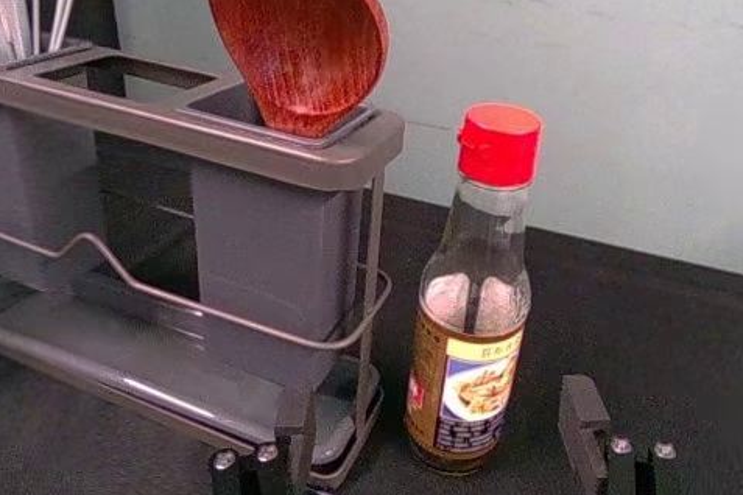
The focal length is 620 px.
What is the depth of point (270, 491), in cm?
12.2
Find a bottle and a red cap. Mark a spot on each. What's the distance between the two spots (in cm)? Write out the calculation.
Bottle: pixel (475, 296), depth ~ 24.2 cm
Red cap: pixel (499, 136), depth ~ 21.3 cm
Offset in the image plane ~ 6.2 cm
Depth offset = 24.2 - 21.3 = 2.9 cm
Total distance = sqrt(offset in the image plane**2 + depth offset**2) = sqrt(6.2**2 + 2.9**2) = 6.8 cm
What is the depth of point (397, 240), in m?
0.469
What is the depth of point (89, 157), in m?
0.306
